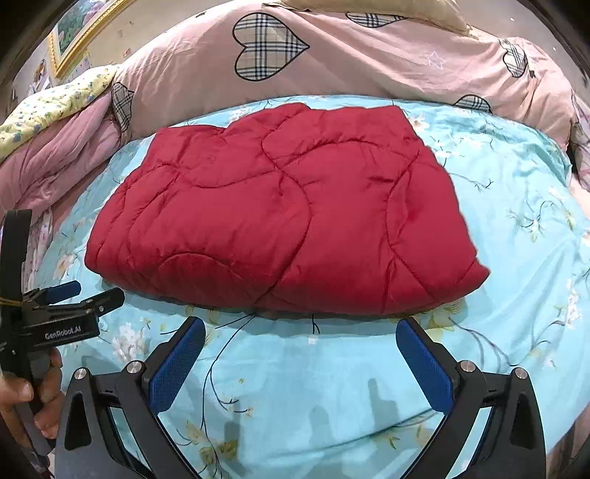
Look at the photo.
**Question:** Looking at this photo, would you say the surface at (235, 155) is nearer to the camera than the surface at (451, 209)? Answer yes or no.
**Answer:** No

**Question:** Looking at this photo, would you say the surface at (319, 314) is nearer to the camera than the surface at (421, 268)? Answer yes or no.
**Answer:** No

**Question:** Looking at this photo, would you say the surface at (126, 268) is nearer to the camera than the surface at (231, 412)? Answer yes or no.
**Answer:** No

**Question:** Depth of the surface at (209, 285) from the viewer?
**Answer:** About 182 millimeters

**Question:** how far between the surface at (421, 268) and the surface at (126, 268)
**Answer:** About 278 millimeters

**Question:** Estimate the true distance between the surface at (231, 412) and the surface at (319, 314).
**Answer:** About 124 millimeters

